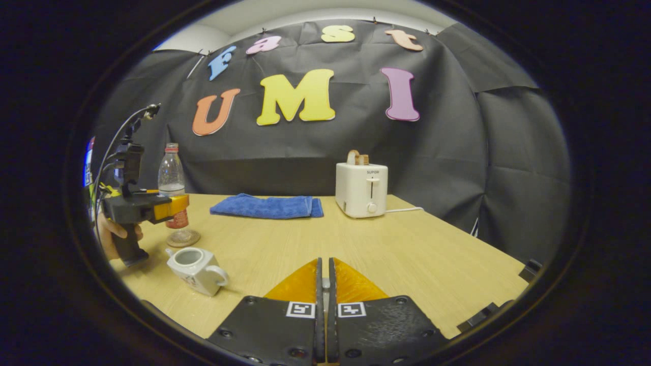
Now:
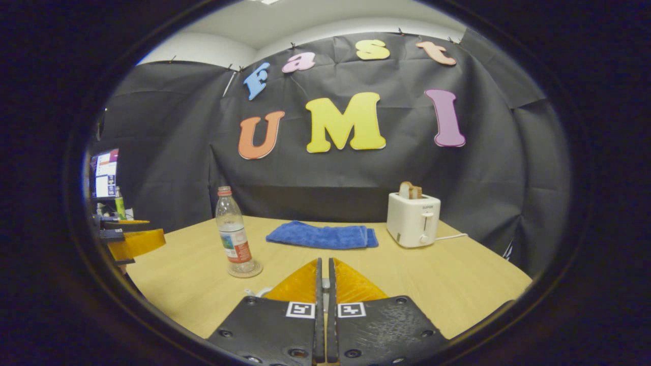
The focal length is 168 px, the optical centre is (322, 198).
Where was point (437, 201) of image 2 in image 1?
[384, 167]
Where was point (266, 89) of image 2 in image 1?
[227, 70]
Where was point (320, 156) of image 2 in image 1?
[269, 128]
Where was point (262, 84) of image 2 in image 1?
[224, 65]
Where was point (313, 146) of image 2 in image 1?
[263, 119]
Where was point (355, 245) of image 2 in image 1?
[298, 214]
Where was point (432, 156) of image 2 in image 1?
[383, 129]
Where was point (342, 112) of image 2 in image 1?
[294, 86]
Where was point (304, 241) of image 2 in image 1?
[246, 210]
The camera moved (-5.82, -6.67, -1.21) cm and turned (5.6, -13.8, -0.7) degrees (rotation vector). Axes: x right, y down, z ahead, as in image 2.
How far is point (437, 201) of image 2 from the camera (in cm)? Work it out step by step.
Match in image 1: (384, 167)
Lens distortion: too large to triangulate
Estimated depth ~ 41.3 cm
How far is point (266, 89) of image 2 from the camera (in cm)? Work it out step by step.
Match in image 1: (227, 70)
Lens distortion: too large to triangulate
Estimated depth ~ 83.6 cm
